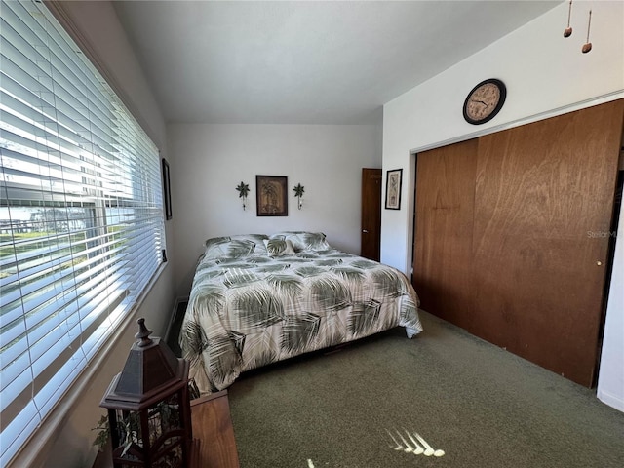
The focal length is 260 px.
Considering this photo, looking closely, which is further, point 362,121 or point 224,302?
point 362,121

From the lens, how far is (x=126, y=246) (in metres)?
1.61

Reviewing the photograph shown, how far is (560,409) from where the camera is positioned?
1.67 metres

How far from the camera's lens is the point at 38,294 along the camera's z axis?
30.2 inches

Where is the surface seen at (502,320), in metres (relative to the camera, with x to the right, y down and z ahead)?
(1.70, 0.77, 2.35)

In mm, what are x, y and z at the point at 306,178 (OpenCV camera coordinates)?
(-86, -880, 4227)

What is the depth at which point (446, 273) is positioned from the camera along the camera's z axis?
9.54 feet

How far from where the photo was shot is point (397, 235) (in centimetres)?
340

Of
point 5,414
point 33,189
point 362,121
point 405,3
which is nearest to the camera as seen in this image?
point 5,414

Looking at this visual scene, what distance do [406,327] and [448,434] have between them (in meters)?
1.06

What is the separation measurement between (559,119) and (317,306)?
7.40 ft

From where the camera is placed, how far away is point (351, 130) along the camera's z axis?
4320mm

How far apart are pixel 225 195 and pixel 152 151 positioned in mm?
1333

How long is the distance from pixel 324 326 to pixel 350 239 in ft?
8.14

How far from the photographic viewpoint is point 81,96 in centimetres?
111

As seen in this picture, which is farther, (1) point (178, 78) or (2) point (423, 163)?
(2) point (423, 163)

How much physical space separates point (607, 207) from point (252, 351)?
258cm

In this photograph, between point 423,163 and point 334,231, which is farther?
point 334,231

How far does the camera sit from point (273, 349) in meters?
2.02

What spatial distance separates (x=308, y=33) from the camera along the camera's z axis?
6.53ft

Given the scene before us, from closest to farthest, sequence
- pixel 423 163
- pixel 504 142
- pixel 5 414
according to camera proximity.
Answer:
1. pixel 5 414
2. pixel 504 142
3. pixel 423 163

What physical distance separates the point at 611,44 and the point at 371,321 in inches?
96.8

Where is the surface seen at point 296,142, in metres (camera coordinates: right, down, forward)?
(-0.24, -1.43, 4.14)
